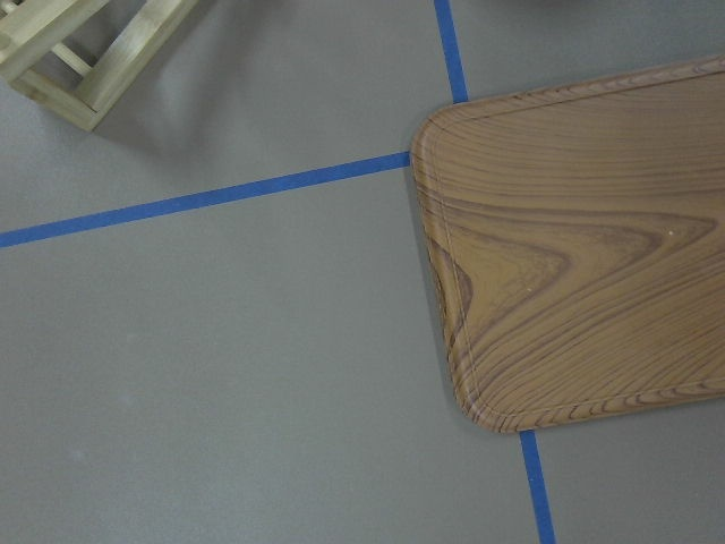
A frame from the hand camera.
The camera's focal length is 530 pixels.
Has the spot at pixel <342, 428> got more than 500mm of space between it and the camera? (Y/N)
N

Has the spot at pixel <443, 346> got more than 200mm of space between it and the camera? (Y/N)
Y

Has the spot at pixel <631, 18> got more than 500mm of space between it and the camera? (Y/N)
N

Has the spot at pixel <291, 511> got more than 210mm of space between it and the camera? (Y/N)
Y

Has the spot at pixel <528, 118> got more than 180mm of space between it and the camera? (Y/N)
Y

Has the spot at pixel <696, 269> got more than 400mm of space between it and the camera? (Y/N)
N

